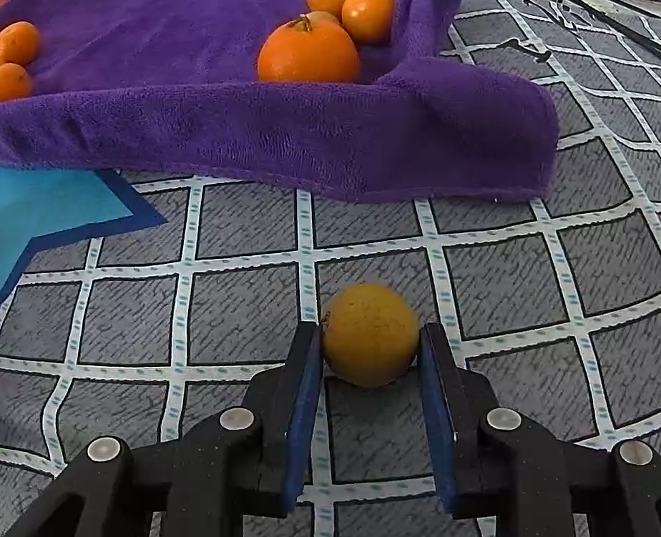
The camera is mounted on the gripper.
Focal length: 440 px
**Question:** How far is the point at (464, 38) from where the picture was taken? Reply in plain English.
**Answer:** Along the camera's viewing axis, the point at (464, 38) is 20.7 centimeters out.

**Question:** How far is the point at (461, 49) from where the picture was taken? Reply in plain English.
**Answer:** Along the camera's viewing axis, the point at (461, 49) is 20.2 centimeters out.

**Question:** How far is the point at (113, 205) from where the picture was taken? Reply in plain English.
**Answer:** Along the camera's viewing axis, the point at (113, 205) is 16.6 centimeters out.

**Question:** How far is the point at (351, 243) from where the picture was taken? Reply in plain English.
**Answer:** Along the camera's viewing axis, the point at (351, 243) is 14.8 centimeters out.

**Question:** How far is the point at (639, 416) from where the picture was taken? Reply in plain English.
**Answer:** Along the camera's viewing axis, the point at (639, 416) is 10.4 centimeters out.

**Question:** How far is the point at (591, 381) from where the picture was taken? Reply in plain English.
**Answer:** Along the camera's viewing axis, the point at (591, 381) is 11.4 centimeters out.

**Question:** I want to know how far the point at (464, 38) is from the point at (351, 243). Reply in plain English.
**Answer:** Measured in 3D, the distance from the point at (464, 38) to the point at (351, 243) is 14.4 centimeters.

